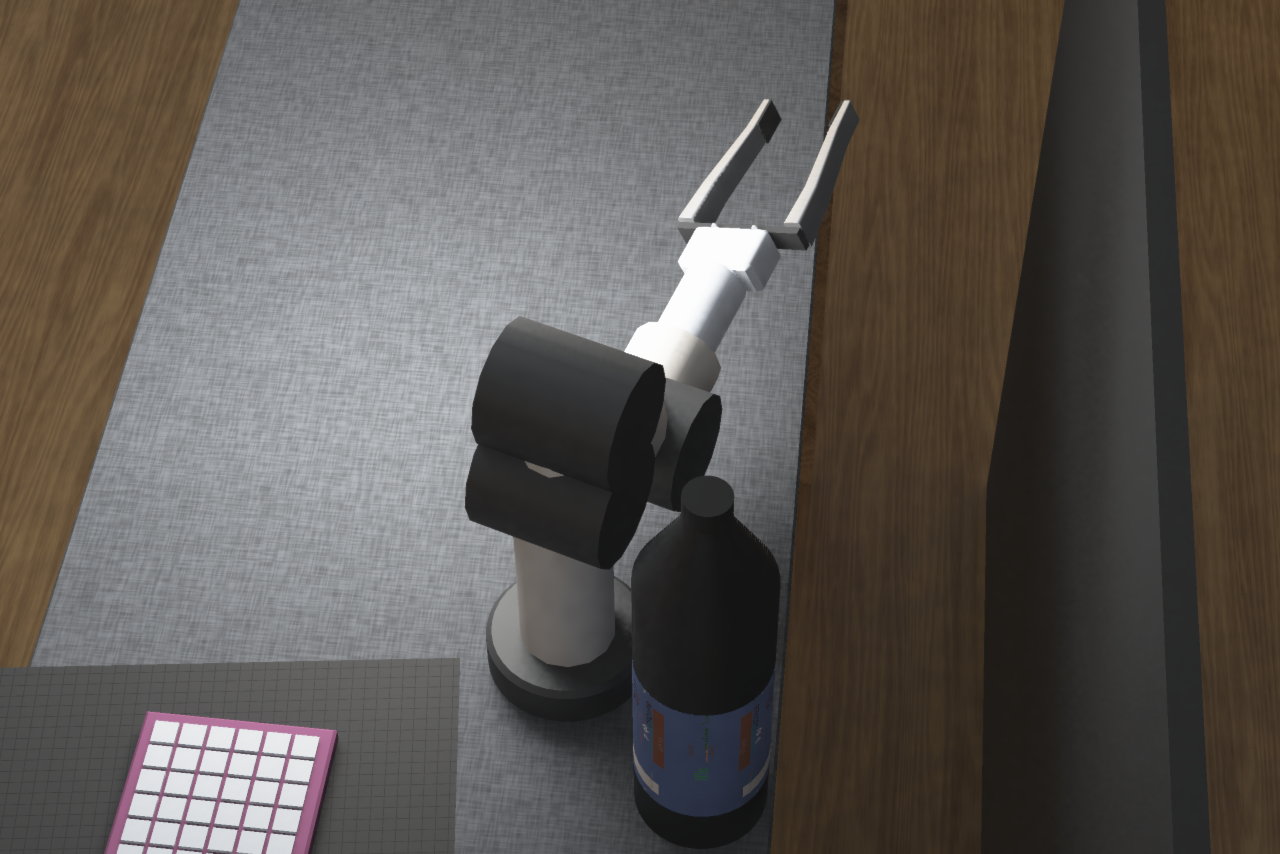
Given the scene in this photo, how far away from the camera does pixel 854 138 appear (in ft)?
10.939

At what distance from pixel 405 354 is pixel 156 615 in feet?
0.955

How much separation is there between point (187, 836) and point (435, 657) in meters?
0.214

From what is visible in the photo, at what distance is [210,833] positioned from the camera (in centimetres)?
159.9

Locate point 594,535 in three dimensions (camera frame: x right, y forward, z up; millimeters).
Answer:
(-28, 1512, -66)

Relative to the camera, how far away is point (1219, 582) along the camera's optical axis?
112.26 inches

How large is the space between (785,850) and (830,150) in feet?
3.521

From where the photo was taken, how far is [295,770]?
1.625m

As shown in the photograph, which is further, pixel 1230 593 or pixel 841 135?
pixel 1230 593

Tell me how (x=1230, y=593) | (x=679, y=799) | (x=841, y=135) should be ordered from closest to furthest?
(x=679, y=799), (x=841, y=135), (x=1230, y=593)

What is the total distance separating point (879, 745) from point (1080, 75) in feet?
2.829

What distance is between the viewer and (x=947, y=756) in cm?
270.1

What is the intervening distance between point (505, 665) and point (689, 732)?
7.76 inches

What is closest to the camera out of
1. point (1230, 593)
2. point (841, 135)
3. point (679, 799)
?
point (679, 799)

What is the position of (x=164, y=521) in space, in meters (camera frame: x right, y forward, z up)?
(-0.342, 1.782, -0.068)

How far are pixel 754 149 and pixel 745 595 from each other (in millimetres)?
504

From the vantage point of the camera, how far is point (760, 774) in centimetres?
157.4

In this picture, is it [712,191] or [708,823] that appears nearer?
[708,823]

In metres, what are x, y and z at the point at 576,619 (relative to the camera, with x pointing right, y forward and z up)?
(-0.041, 1.617, -0.126)

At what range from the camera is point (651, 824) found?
1609mm

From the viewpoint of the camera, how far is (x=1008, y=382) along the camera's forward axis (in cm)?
272.3

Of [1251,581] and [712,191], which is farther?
[1251,581]

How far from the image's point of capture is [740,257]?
1.726 metres
